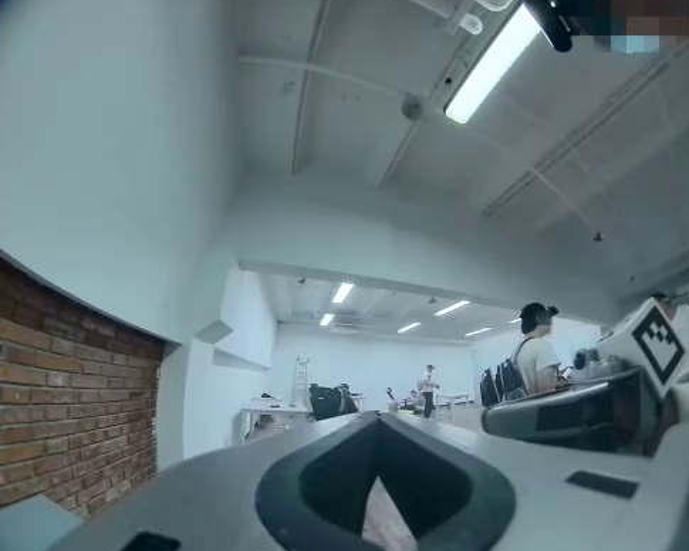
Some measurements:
Of the spot at pixel 416,110 and the spot at pixel 411,166, which one is farther from the camera? Answer in a sentence. Answer: The spot at pixel 411,166 is farther.
Please tell me the depth of the spot at pixel 311,317 as seen from the camera. Round it. Tell me briefly. Answer: Depth: 6.0 m.
Give me the range from the camera to the spot at pixel 330,277. Round it. Answer in a sentence. Answer: It's roughly 1.9 m from the lens.
How far away does the spot at pixel 287,189 sit from the point where this was shot? Round it. Tell me briefly. Answer: Looks like 2.1 m.
Please tell me the depth of the spot at pixel 299,235 as seen from the camera. Round it. Answer in a sentence. Answer: It's roughly 1.9 m from the lens.
Depth reading at the spot at pixel 384,264? Round it. Tell me briefly. Answer: Maybe 2.0 m.
In three-dimensional space, how far apart are the spot at pixel 411,166 and the spot at pixel 416,110? Round it. Tell me briefly. Answer: roughly 1.0 m
